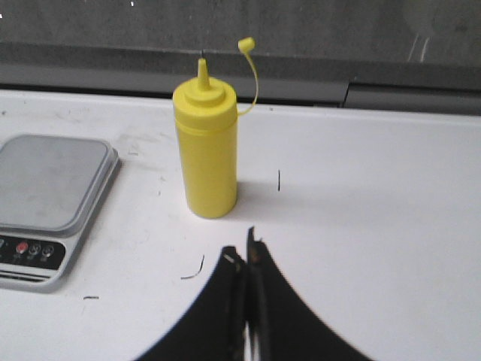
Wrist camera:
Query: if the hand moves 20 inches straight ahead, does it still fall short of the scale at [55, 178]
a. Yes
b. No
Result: b. No
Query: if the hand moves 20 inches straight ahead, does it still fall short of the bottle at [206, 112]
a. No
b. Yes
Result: a. No
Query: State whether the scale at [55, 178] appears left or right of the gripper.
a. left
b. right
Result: a. left
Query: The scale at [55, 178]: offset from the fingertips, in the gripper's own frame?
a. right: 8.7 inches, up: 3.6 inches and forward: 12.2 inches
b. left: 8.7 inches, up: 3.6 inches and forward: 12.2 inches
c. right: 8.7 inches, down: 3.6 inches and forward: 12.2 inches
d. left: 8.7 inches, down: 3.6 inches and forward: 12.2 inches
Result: d. left: 8.7 inches, down: 3.6 inches and forward: 12.2 inches
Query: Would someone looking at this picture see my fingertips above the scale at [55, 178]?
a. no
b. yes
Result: a. no
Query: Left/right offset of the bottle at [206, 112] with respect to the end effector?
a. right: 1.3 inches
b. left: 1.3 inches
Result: b. left: 1.3 inches
